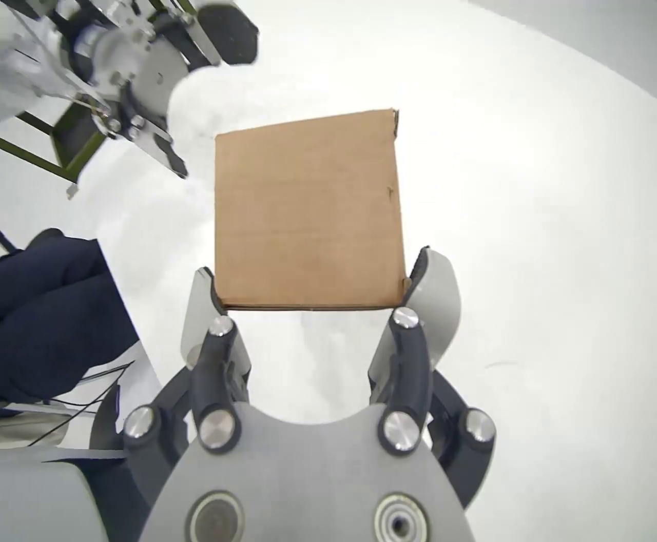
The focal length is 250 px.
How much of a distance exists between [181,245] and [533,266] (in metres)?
0.392

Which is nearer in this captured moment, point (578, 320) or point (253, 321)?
point (578, 320)

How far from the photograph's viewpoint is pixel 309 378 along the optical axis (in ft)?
0.796

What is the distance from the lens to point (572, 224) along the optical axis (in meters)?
0.195

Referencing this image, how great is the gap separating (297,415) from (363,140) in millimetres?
250

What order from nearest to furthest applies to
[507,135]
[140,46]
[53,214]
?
[140,46] < [507,135] < [53,214]

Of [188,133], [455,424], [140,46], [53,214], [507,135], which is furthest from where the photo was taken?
[53,214]

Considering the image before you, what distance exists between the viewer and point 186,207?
13.29 inches

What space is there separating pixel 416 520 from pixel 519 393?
0.697 ft

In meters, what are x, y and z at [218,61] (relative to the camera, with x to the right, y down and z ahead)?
(-0.087, -0.176, 0.207)

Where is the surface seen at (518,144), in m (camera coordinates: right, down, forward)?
(0.195, -0.113, 0.222)

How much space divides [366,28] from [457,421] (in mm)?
428

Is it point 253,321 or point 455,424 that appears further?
point 253,321

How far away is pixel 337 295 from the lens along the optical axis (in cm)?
9.6

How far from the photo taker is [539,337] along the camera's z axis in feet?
0.616

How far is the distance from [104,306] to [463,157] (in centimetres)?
71.6

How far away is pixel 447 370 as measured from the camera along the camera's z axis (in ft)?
0.673

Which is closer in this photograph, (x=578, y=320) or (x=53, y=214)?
(x=578, y=320)

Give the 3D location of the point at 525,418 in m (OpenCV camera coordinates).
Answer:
(0.168, 0.126, 0.180)

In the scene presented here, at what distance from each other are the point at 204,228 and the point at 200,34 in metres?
0.203

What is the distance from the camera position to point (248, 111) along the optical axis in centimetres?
33.7

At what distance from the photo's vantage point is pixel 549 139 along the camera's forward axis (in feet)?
0.699

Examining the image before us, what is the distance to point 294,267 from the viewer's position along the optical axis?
100mm
